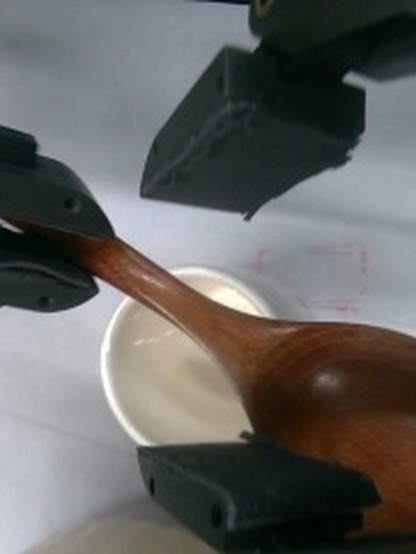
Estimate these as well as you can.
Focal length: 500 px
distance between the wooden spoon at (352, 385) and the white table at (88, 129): 19.0 cm
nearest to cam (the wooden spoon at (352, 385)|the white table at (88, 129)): The wooden spoon
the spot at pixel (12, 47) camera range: 25.0 cm
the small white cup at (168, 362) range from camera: 17.9 cm
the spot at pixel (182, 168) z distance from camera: 9.8 cm
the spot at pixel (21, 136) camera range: 11.1 cm
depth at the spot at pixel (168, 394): 17.6 cm
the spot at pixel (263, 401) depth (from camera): 9.3 cm
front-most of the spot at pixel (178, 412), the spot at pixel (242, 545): The spot at pixel (242, 545)
